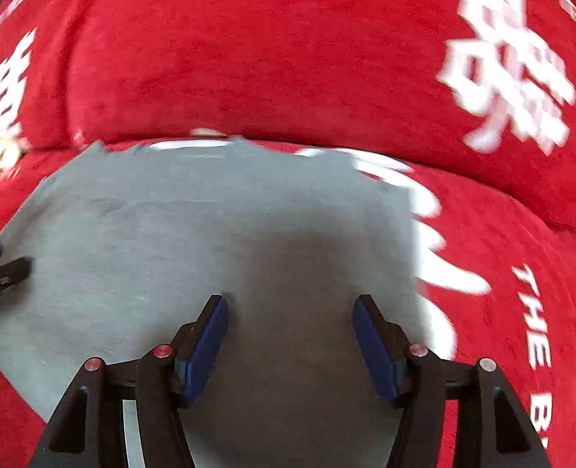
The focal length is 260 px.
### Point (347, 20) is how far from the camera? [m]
0.144 m.

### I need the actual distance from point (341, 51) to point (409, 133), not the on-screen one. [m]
It comes to 0.096 m.

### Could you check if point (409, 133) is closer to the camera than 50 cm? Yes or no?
yes

